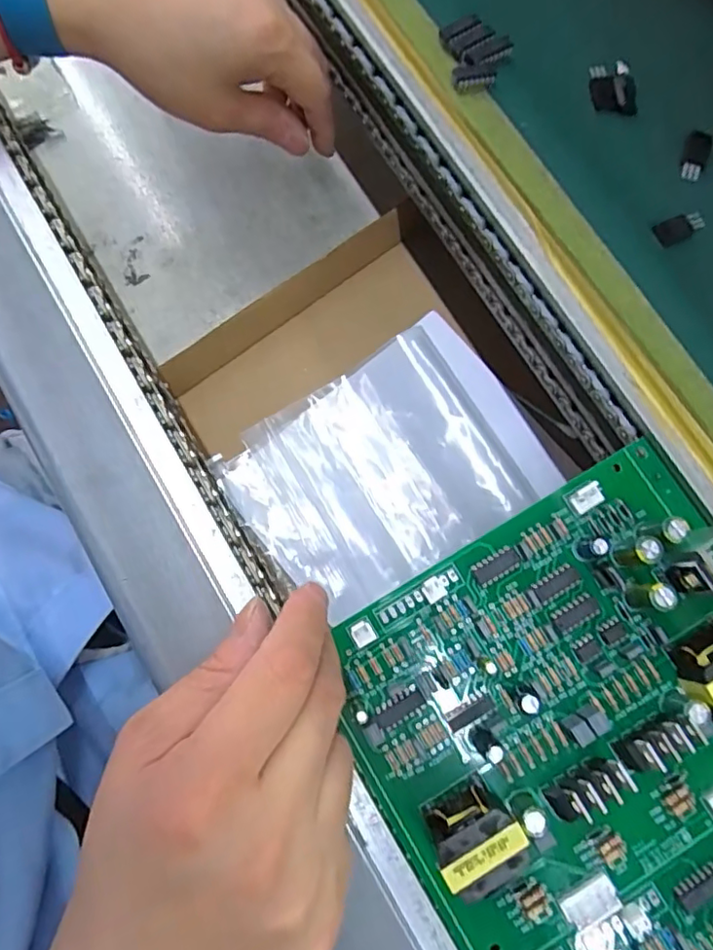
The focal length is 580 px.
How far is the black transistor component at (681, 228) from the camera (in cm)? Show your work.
Edges: (655, 239), (702, 218)
Real size: about 2.2 cm
Size in the image = sqrt((702 - 655)^2 + (239 - 218)^2) = 51 px
Depth = focal length * real size / size in the image = 580 * 2.2 / 51 = 25.0 cm
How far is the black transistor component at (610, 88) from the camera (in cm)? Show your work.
Edges: (620, 60), (620, 116)
Real size: about 2.5 cm
Size in the image = 116 - 60 = 56 px
Depth = focal length * real size / size in the image = 580 * 2.5 / 56 = 25.9 cm
